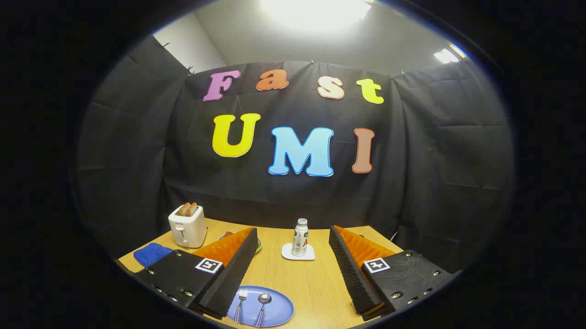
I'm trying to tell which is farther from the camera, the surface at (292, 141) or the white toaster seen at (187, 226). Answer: the surface at (292, 141)
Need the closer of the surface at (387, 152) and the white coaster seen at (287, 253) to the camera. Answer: the white coaster seen at (287, 253)
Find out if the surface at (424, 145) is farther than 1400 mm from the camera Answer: no
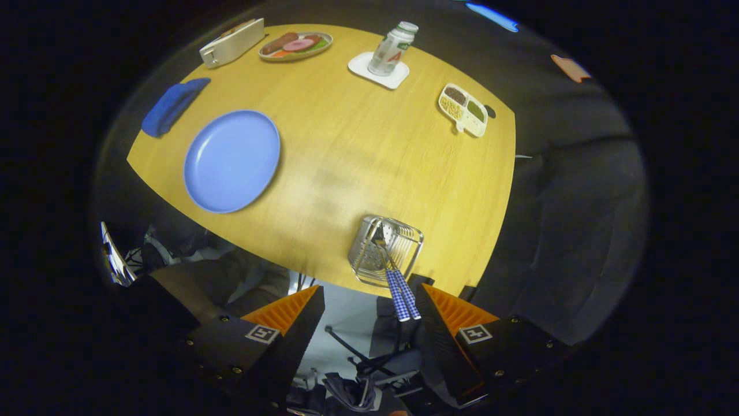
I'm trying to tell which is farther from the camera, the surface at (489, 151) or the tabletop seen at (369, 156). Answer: the surface at (489, 151)
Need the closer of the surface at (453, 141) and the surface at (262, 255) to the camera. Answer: the surface at (262, 255)
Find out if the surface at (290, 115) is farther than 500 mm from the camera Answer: no
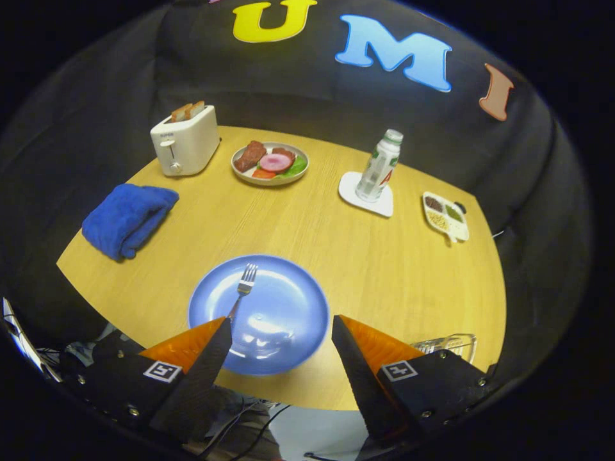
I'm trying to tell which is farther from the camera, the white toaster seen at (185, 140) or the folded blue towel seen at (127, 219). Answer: the white toaster
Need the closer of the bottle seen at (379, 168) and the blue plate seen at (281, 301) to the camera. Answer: the blue plate
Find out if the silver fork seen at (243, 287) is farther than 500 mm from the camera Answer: no
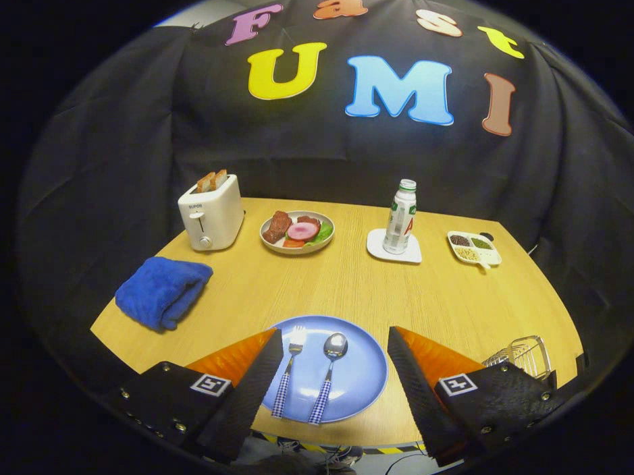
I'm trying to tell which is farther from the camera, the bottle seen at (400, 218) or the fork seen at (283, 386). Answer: the bottle
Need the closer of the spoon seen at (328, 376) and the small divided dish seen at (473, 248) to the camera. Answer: the spoon
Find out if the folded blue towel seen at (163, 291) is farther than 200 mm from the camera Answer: yes
